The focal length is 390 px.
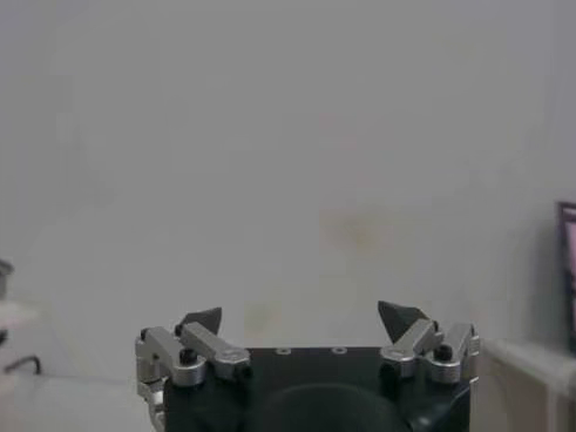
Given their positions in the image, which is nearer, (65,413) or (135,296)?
(65,413)

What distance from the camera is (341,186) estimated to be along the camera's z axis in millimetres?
705

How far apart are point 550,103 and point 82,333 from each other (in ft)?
3.140

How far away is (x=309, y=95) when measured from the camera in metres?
0.713

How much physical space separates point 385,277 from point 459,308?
0.147 meters

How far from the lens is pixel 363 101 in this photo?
2.347ft

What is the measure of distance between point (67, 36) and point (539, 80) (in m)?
0.886

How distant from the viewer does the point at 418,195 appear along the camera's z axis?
71.0cm

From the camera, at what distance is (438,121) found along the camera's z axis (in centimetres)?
71.9

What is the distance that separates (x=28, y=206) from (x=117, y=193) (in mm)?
162

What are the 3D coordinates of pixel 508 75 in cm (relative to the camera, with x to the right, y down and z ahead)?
(41.5, -26.3, 72.9)

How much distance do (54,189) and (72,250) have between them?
11.6 centimetres

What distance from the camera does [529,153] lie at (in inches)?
28.52

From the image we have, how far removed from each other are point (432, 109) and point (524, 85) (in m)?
0.186

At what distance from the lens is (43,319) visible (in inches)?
26.35

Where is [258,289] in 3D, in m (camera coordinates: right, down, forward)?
(-0.052, 0.131, 0.687)

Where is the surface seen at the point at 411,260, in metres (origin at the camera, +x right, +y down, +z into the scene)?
(0.223, 0.080, 0.701)

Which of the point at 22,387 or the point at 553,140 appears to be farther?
the point at 553,140

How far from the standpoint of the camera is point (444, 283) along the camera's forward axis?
0.701 m

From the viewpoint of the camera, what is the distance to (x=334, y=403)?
13.1 cm

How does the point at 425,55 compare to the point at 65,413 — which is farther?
the point at 425,55
